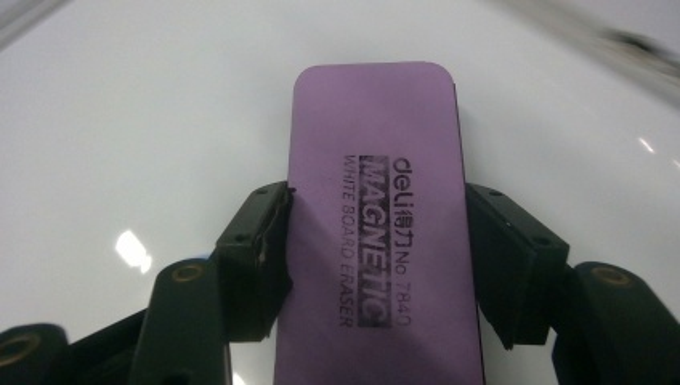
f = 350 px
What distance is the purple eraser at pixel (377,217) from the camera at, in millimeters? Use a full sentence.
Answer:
The purple eraser at pixel (377,217) has a depth from the camera of 84 mm.
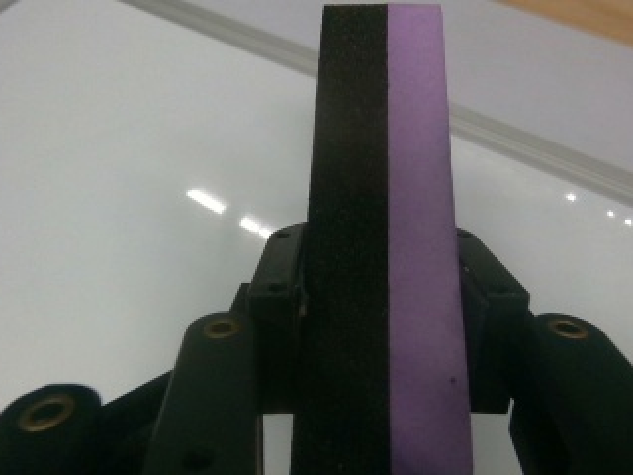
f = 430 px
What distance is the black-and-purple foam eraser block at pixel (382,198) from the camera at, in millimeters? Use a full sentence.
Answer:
The black-and-purple foam eraser block at pixel (382,198) has a depth from the camera of 87 mm.
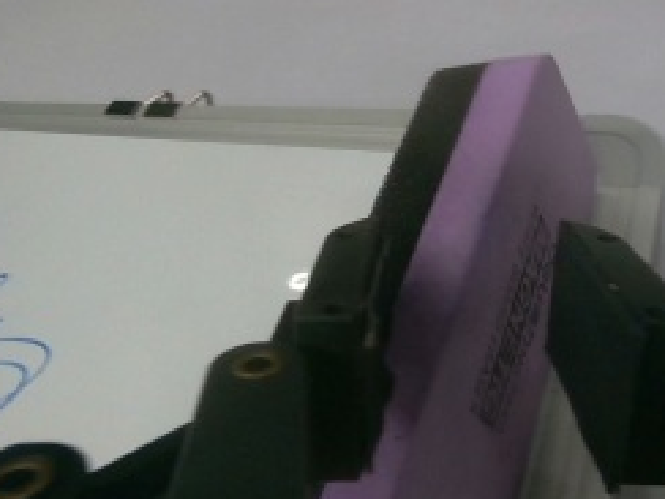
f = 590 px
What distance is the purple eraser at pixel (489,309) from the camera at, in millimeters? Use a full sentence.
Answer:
The purple eraser at pixel (489,309) has a depth from the camera of 94 mm.
